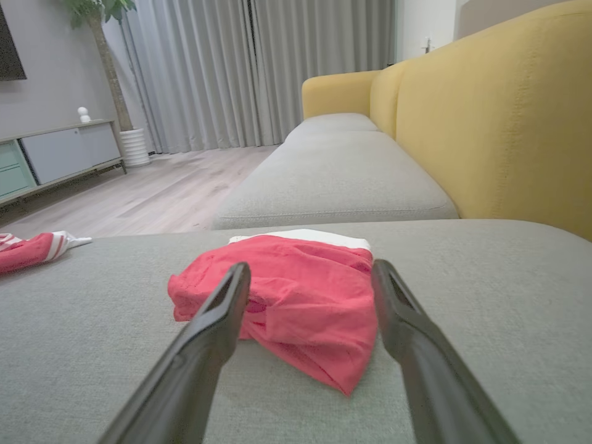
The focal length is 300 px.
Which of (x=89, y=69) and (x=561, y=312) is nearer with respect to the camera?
(x=561, y=312)

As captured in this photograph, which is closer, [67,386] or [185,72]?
[67,386]

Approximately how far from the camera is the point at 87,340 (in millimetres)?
270

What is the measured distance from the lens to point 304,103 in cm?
276.5

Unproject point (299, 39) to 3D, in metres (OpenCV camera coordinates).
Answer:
(0.039, -1.911, 3.329)

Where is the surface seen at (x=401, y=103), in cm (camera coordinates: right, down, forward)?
(48.3, -54.0, 141.1)

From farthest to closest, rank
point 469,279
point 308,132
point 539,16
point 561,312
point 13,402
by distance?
point 308,132 > point 539,16 > point 469,279 > point 561,312 > point 13,402

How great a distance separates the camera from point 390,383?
8.01 inches

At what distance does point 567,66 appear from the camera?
1.485 ft

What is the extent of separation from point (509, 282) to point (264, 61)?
12.048 feet

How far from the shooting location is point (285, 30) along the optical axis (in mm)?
3315

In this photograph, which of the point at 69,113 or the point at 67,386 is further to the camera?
the point at 69,113

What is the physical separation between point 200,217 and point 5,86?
1.942m

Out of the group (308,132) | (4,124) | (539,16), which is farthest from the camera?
(4,124)

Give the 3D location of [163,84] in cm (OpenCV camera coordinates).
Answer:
(-152.0, -157.5, 365.8)

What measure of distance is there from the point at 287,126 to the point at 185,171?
1389 millimetres

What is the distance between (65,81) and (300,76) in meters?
2.210

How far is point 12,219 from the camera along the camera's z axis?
6.536ft

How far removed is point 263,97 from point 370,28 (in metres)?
1.329

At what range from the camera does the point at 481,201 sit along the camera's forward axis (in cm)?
59.3

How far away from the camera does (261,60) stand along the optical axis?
11.312 feet

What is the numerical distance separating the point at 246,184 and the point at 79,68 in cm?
308.3

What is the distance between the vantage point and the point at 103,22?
297.4 cm
